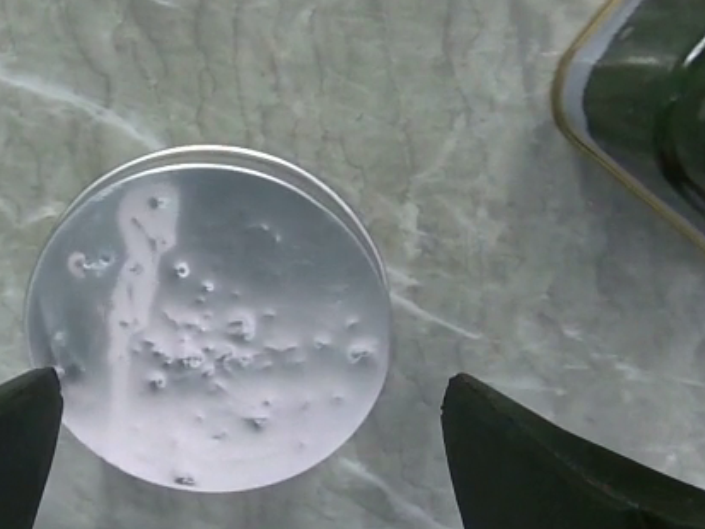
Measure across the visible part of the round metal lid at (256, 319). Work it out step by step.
Actual size ≈ 7.9 cm
Edges: (26, 319), (390, 319)
Size in pixels = 390 − 26 = 364 px
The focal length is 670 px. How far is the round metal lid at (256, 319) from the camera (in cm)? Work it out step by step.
Distance = focal length × actual size / size in pixels = 670 × 7.9 / 364 = 14.5 cm
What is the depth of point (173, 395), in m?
0.142
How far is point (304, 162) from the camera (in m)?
0.148
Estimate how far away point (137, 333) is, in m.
0.139
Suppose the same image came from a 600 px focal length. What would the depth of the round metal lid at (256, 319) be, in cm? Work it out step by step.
Distance = focal length × actual size / size in pixels = 600 × 7.9 / 364 = 13.0 cm
